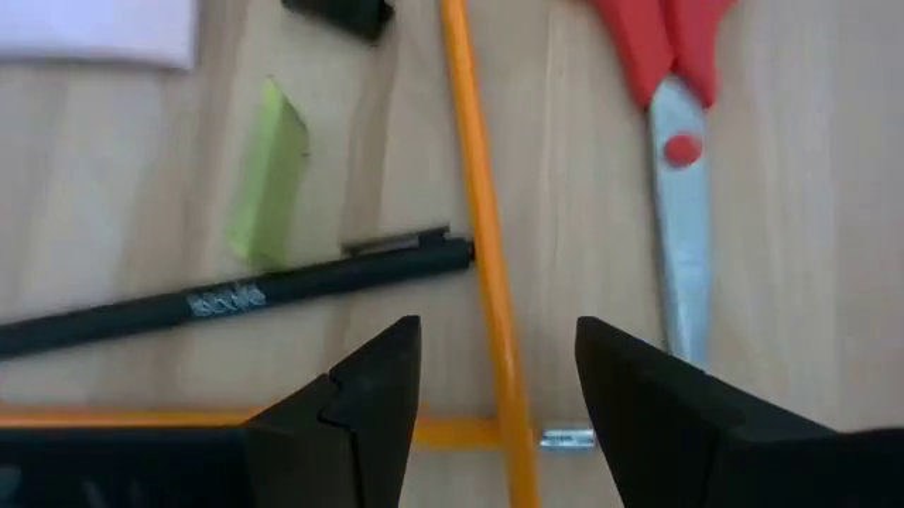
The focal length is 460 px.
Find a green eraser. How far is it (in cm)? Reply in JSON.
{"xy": [269, 168], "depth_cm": 11.5}
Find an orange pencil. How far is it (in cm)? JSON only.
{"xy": [478, 242], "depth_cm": 12.8}
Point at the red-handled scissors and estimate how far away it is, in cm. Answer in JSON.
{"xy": [675, 127], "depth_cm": 13.5}
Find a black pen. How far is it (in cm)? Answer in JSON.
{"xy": [242, 299], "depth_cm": 11.9}
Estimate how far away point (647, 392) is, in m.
0.073
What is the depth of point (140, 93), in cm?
13.3
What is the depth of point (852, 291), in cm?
13.6
